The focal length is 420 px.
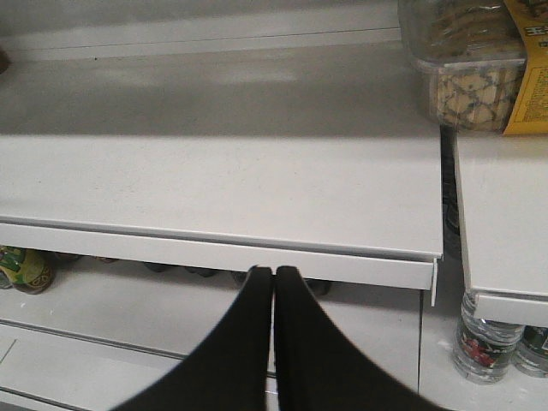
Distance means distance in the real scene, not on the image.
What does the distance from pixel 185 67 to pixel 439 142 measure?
1.258 ft

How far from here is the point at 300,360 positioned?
71mm

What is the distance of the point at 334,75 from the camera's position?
0.53 m

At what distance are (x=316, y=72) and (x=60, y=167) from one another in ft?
1.09

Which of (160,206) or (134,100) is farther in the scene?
(134,100)

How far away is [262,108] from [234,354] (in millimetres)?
454

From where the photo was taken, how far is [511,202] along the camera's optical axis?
1.101 feet

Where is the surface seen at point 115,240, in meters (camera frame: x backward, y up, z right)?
(-0.408, -0.047, -0.153)

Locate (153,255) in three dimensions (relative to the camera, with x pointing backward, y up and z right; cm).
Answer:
(-40.7, -6.2, -11.6)

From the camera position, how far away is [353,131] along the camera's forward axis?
442mm

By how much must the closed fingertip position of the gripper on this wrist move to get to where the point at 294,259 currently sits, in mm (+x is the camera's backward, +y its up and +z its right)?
(-234, -28, 17)

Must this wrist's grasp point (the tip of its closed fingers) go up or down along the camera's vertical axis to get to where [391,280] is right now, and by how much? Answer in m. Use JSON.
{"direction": "down", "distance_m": 0.041}

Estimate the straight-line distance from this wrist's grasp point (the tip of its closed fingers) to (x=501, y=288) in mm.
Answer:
229

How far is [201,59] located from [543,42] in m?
0.44

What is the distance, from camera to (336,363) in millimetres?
71

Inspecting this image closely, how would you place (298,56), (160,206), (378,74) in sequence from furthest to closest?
(298,56), (378,74), (160,206)

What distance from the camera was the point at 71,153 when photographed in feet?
1.71

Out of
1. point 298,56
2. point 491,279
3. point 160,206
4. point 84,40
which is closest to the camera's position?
point 491,279

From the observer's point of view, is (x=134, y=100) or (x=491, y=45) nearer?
(x=491, y=45)

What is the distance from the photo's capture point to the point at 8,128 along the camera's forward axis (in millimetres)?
602

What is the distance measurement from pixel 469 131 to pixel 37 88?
0.64 m

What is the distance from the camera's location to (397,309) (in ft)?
1.79

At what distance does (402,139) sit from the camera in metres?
0.42

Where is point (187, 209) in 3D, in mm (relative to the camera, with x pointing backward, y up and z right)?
(-404, -17, -83)

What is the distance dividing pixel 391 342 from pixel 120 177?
0.38m

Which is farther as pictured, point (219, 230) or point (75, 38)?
point (75, 38)

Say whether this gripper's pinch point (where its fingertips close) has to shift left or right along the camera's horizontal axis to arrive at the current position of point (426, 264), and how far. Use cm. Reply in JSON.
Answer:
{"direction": "right", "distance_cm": 11.4}
